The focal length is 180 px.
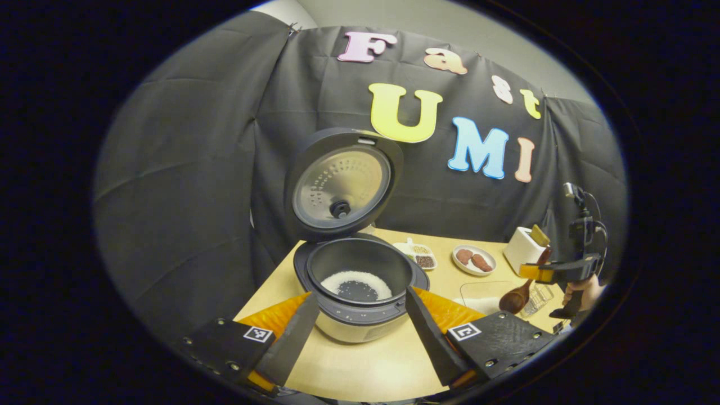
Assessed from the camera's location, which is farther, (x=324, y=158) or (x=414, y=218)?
(x=414, y=218)

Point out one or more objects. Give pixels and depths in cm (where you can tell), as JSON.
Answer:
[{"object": "spoon", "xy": [514, 301]}, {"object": "lid", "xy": [342, 183], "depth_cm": 37.2}, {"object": "cooker", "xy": [360, 292], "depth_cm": 40.2}, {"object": "clear holder", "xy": [536, 296]}]

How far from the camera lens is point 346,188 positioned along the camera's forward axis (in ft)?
1.263

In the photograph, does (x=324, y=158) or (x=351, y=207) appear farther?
(x=351, y=207)

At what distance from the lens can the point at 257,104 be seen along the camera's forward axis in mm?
663

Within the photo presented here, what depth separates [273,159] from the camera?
2.644ft

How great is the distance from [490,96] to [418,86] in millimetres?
471

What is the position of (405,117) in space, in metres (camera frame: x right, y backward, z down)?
(0.216, -0.741, -0.490)

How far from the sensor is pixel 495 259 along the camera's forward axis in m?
0.681

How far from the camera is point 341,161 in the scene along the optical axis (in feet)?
1.054

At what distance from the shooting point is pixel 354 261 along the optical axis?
0.459 m

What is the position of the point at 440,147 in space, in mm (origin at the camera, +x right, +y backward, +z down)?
(393, -775, -338)

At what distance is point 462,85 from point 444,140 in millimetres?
422

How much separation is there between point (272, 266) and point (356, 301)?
101.3 centimetres

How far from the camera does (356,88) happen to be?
69.6 cm

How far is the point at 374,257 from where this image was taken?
0.453 meters

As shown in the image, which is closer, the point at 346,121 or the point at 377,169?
the point at 377,169

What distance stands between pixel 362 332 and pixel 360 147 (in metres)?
0.370
